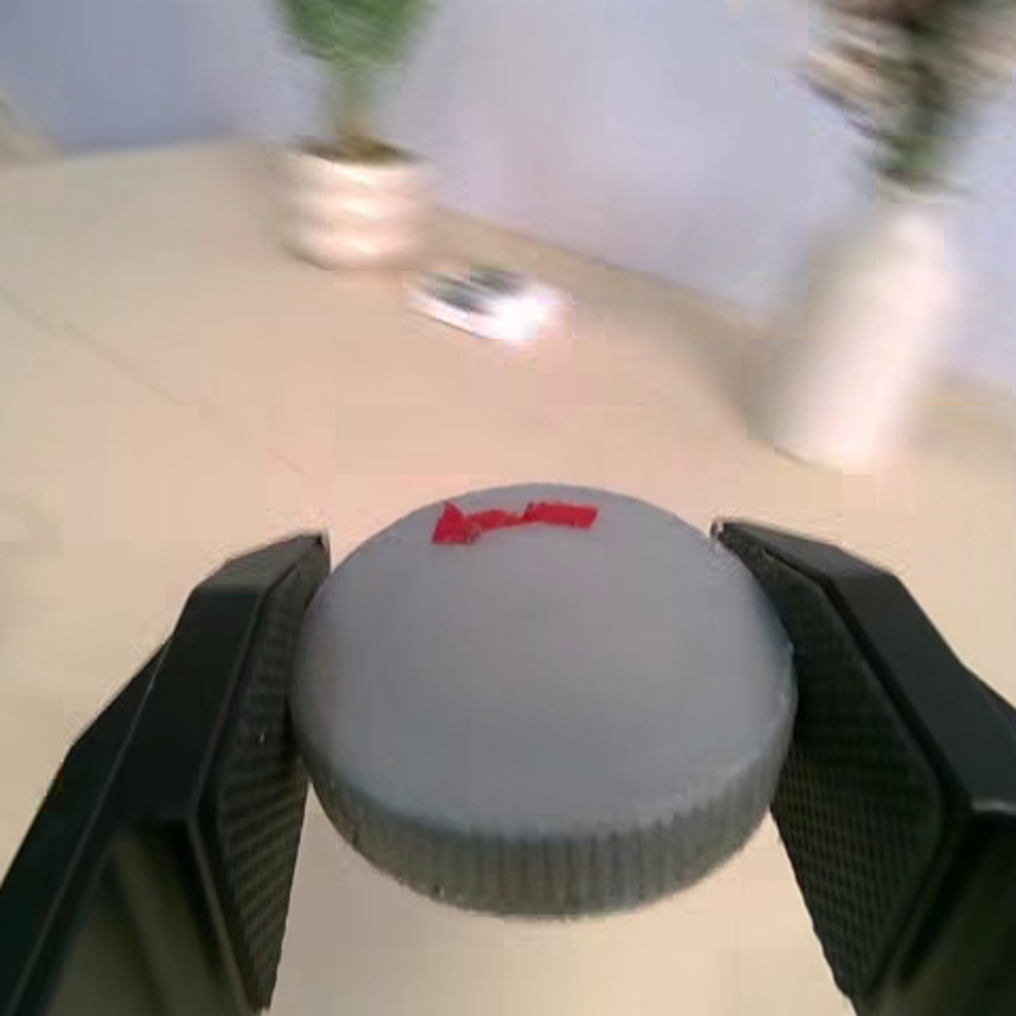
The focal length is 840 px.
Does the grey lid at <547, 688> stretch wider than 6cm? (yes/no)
no

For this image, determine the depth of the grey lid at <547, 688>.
Roughly 72mm from the viewpoint.

